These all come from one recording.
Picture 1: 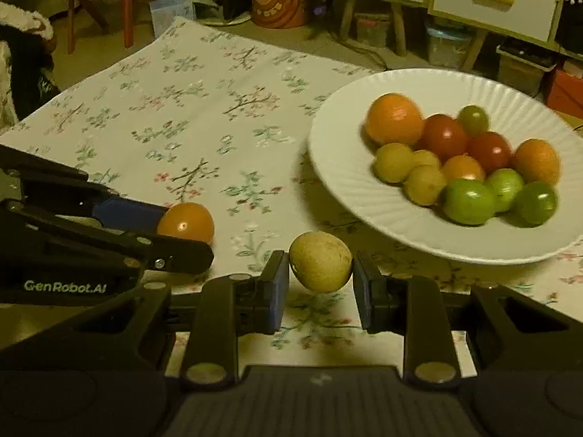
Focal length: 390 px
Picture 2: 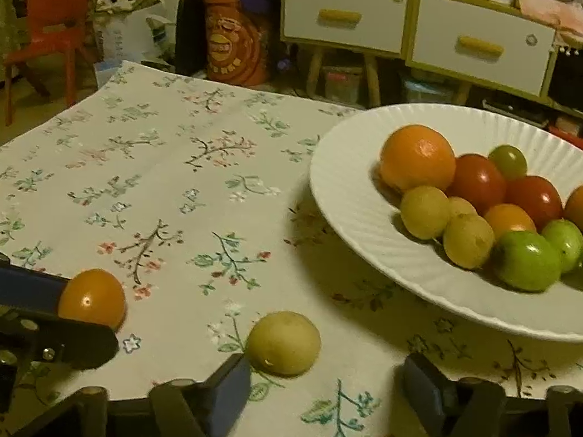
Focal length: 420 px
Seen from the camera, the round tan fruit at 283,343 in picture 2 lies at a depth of one hundred fifty-one millimetres.
